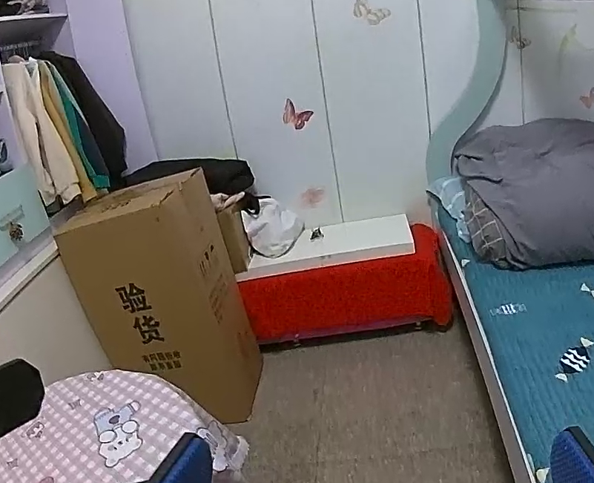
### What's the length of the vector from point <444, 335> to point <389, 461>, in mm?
638mm.

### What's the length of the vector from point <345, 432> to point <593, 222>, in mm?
1014mm.

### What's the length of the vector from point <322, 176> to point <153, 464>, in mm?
1523mm.

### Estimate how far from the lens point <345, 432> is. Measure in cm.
138.4cm.

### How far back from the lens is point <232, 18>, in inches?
66.2in.

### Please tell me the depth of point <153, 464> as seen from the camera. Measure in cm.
52.0cm.

